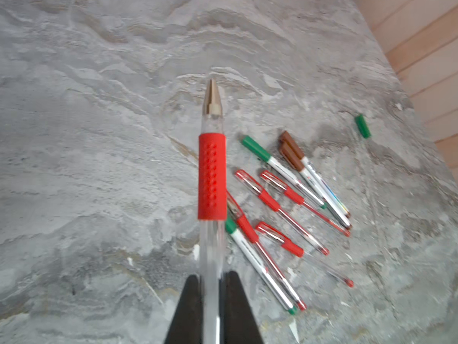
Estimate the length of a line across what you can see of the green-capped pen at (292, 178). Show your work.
Physical size ≈ 14.2 cm
Opposite edges: (243, 137), (326, 207)
Size in pixels = √((326 − 243)² + (207 − 137)²) = 109 px
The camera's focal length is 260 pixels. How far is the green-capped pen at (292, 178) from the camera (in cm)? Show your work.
Distance from the camera = focal length × physical size ÷ size in pixels = 260 × 14.2 ÷ 109 = 33.9 cm
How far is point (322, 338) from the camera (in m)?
0.279
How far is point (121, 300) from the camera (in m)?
0.209
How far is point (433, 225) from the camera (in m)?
0.457
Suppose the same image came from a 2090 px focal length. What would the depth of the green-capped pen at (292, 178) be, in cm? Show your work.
Distance from the camera = focal length × physical size ÷ size in pixels = 2090 × 14.2 ÷ 109 = 272.3 cm
